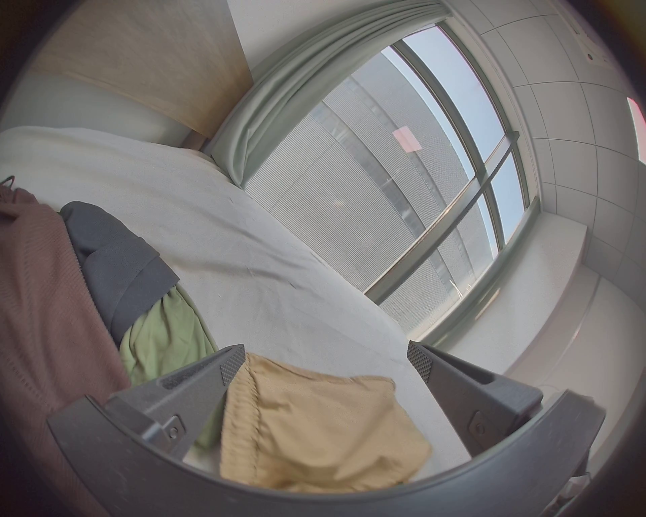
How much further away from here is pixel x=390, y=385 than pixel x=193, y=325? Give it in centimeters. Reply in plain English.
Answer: by 22.6 cm
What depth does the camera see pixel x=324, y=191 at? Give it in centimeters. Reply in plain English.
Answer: Approximately 108.4 cm.
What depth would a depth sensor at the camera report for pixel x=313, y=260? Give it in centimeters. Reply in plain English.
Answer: Maybe 89.4 cm.
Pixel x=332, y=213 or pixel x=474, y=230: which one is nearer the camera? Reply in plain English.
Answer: Pixel x=332, y=213 is closer to the camera.
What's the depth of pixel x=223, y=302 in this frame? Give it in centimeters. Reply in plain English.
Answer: The camera is 23.2 cm from pixel x=223, y=302.
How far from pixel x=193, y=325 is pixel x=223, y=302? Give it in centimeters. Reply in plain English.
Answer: Roughly 9.4 cm in a straight line.
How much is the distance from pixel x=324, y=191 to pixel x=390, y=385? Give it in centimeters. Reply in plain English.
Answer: approx 105.8 cm
